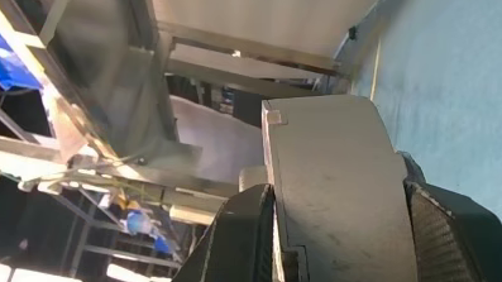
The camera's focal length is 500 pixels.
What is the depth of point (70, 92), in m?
0.676
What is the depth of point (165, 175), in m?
1.014
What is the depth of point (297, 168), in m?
0.100
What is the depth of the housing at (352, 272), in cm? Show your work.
Actual span ≈ 2.4 cm
Edge pixels: (280, 280), (416, 265)
Span in the image = √((416 − 280)² + (280 − 265)²) = 137 px
Depth = focal length × actual span ÷ span in the image = 500 × 2.4 ÷ 137 = 8.8 cm
